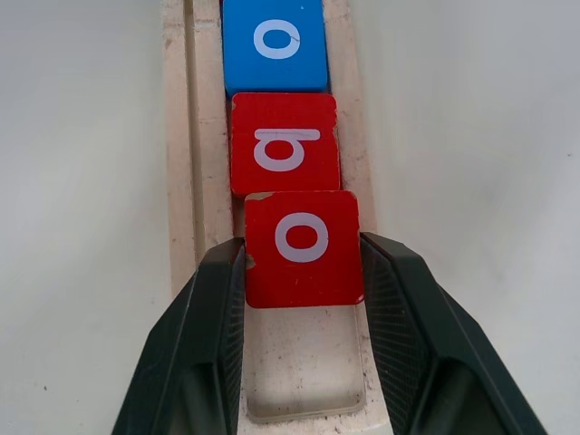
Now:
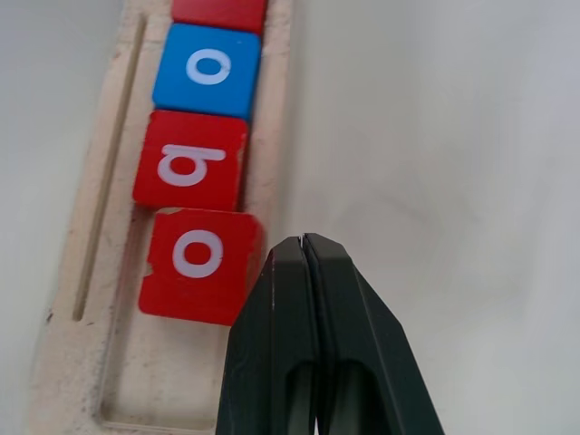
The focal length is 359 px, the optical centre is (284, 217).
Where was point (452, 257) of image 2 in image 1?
hidden
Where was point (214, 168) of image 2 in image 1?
moved
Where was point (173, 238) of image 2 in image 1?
moved
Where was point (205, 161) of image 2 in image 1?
moved
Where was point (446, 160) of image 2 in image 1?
[466, 201]
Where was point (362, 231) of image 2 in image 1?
hidden
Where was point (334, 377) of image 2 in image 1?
on the gripper
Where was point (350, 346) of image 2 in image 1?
on the gripper
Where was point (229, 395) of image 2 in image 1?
on the gripper
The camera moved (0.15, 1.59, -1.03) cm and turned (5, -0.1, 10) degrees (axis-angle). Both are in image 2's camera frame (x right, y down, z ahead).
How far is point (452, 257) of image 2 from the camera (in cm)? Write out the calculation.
In image 1: hidden, so can't triangulate
Depth by eye ~ 12.8 cm
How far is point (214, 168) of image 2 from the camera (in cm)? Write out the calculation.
In image 1: it moved, so can't triangulate
Depth by eye ~ 10.6 cm
